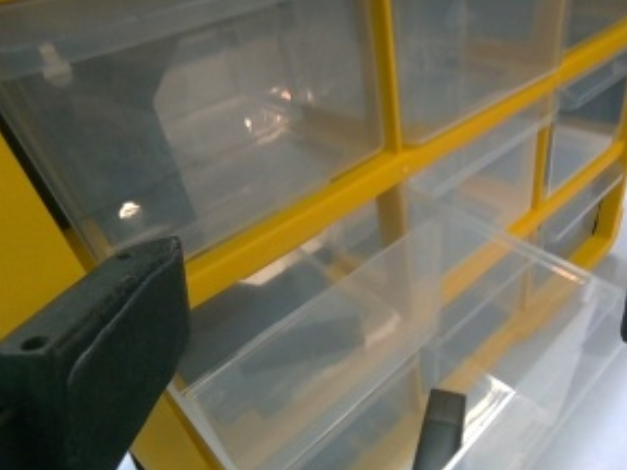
### Tell me the distance between pixel x=525, y=147 and pixel x=359, y=189. In cm, please. Return JSON.
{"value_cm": 13}

### Nearer to camera: pixel x=525, y=147, or pixel x=370, y=221? Return JSON.
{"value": "pixel x=370, y=221"}

### Find the depth of pixel x=494, y=38. In cm, please. Return JSON.
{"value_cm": 20}

### Give an estimate of the distance between pixel x=370, y=221 and pixel x=444, y=27. In cm, please. Return JSON.
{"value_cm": 9}

### Determine whether pixel x=359, y=189 is positioned farther from the camera than pixel x=178, y=38. Return JSON.
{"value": true}

### Estimate, in the real 3D scene, the distance from pixel x=494, y=38 to pixel x=178, y=38. In cm, please. Return JSON.
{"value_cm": 14}

